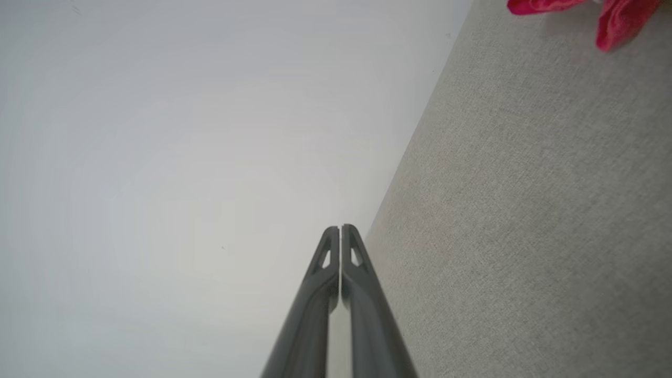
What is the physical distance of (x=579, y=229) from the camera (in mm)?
143

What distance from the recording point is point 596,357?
122mm

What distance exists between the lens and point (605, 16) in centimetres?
13.4

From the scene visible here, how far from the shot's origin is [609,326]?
0.393 ft

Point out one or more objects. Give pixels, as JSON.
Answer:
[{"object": "grey weave", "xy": [525, 210]}]

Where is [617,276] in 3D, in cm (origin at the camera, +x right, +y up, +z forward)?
(14.1, -4.4, 12.1)

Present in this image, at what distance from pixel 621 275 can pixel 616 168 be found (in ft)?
0.18

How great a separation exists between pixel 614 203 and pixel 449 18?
0.47 meters

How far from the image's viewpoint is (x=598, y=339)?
0.12 metres

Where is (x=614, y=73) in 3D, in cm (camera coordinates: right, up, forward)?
(16.2, 6.6, 14.0)

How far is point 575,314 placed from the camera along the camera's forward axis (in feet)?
0.45

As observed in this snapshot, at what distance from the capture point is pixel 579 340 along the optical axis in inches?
5.16

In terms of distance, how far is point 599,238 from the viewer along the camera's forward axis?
132 mm
